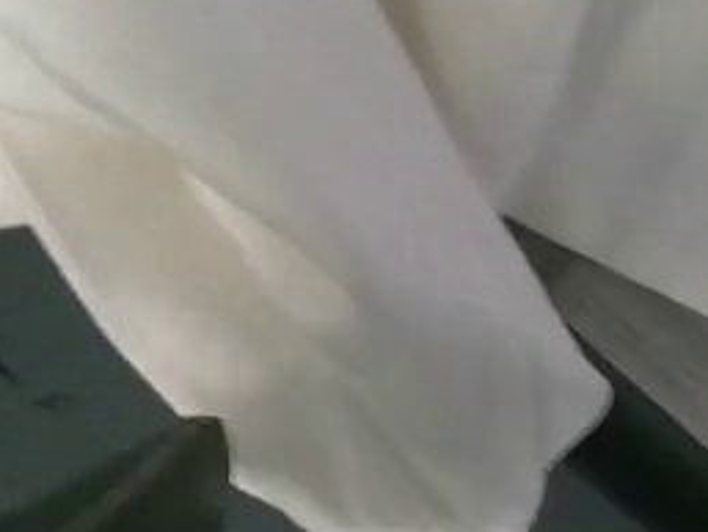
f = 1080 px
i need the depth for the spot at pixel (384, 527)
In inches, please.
6.4

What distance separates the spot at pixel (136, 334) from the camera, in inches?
6.2

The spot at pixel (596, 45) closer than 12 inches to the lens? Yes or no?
Yes.

